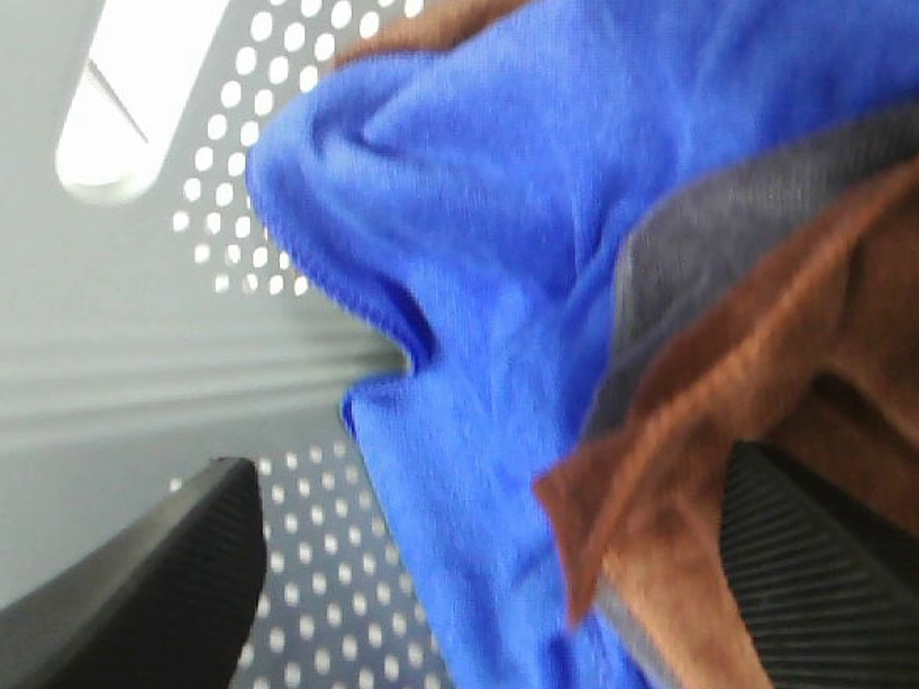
What lateral offset separates the grey cloth at column 722, row 213 from the gripper's fingertips? Tell me briefly.
Answer: Something like 54 millimetres right.
Follow the gripper's pointing line: does it get within 50 millimetres of the blue cloth at column 504, row 197?
Answer: Yes
Is the reddish-brown towel at column 800, row 322 sitting left or right of the fingertips? Tell me briefly.
Answer: Right!
How far is the grey perforated basket at column 222, row 353 from the end of the gripper fingers? Tell me briefly.
Answer: Close to 164 millimetres.
Is the gripper going to be short of the blue cloth at column 504, row 197 even after moving 300 millimetres in the direction it points?
Answer: No
After going 40 millimetres forward, am I still short of the grey cloth at column 722, row 213?
Answer: Yes
How far must the end effector move forward until its tips are level with the reddish-brown towel at column 800, row 322? Tell me briefly.
Answer: Something like 15 millimetres.
